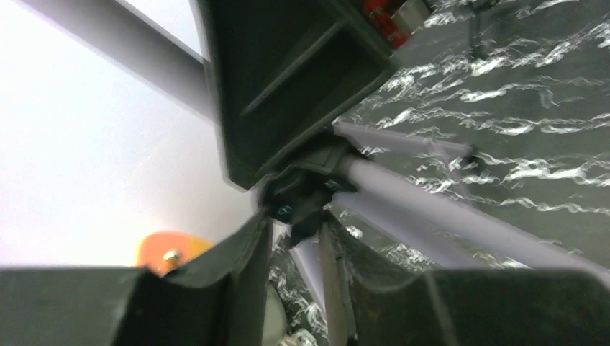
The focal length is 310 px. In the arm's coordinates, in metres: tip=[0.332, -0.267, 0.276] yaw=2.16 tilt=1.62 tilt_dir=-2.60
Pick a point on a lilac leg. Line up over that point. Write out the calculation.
Lilac leg: pixel (431, 209)
Where the gripper would land: (294, 213)
Gap right in the picture ≈ 0.054 m
Gap up in the picture ≈ -0.016 m
Picture right, in the arm's axes = (cos(yaw), sin(yaw)) = (cos(2.16), sin(2.16)) = (-0.556, 0.831)
Picture up, in the arm's axes = (-sin(yaw), cos(yaw)) = (-0.831, -0.556)
Move = gap right × picture right + gap up × picture up = 0.054 × (-0.556, 0.831) + (-0.016) × (-0.831, -0.556) = (-0.017, 0.054) m
New position = tip + move = (0.332, -0.267) + (-0.017, 0.054) = (0.315, -0.213) m
Distance to move = √((-0.017)² + 0.054²) = 0.057 m
Lined up to begin with (within 0.02 m)? 0.057 ≥ 0.02, so no
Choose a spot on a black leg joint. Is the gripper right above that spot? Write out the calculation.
Black leg joint: pixel (298, 198)
Where the gripper would land: (294, 213)
Gap right in the picture ≈ 0.011 m
Gap up in the picture ≈ -0.003 m
Picture right, in the arm's axes = (cos(yaw), sin(yaw)) = (cos(2.16), sin(2.16)) = (-0.556, 0.831)
Picture up, in the arm's axes = (-sin(yaw), cos(yaw)) = (-0.831, -0.556)
Move = gap right × picture right + gap up × picture up = 0.011 × (-0.556, 0.831) + (-0.003) × (-0.831, -0.556) = (-0.004, 0.011) m
New position = tip + move = (0.332, -0.267) + (-0.004, 0.011) = (0.328, -0.256) m
Distance to move = √((-0.004)² + 0.011²) = 0.012 m
Lined up (within 0.02 m)? 0.012 < 0.02, so yes
